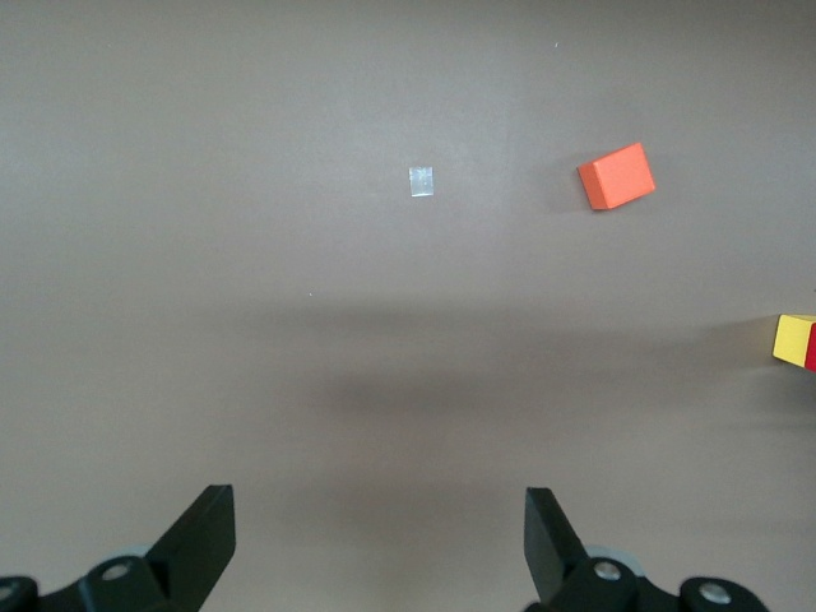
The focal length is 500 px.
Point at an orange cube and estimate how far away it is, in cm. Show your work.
Pixel: (616, 179)
Edge pixels: (608, 155), (627, 202)
Span in the image = √((627 - 608)² + (202 - 155)²) = 51 px
Physical span ≈ 4.9 cm
Depth = focal length · physical span / span in the image = 500 · 4.9 / 51 = 48.0 cm
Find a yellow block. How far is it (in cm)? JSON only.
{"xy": [794, 325], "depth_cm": 53.1}
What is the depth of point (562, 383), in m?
0.57
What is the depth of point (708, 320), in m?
0.55
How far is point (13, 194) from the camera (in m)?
0.53
